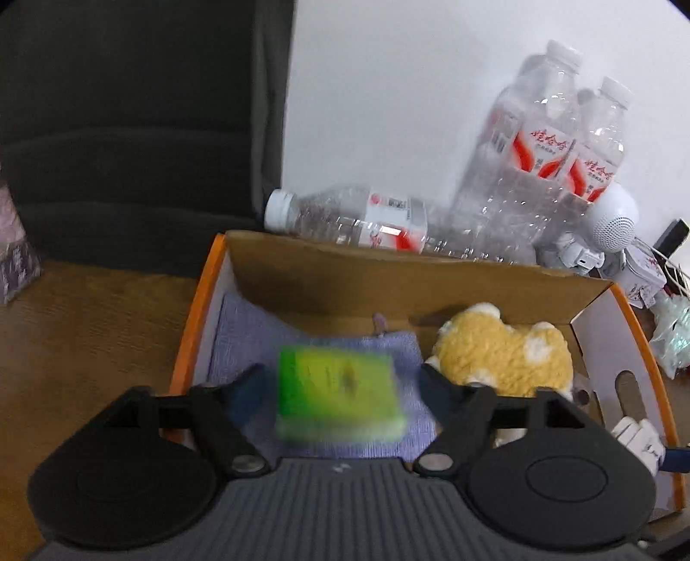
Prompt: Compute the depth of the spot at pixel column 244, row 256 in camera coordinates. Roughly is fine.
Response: 0.19 meters

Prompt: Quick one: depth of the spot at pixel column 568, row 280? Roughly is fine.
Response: 0.22 meters

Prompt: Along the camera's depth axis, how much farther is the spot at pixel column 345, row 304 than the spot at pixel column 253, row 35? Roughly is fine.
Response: 0.12 meters

